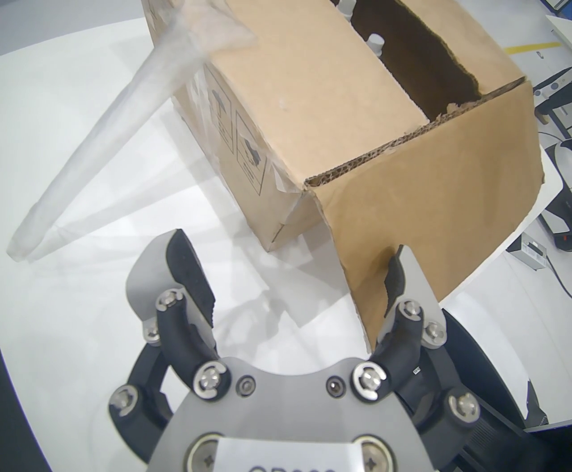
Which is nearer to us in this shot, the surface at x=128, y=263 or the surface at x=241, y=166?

surface at x=241, y=166

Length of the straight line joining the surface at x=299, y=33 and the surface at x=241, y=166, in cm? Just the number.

9.3

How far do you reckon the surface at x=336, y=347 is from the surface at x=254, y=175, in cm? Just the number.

20.7

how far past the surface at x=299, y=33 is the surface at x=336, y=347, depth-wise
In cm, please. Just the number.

11.0

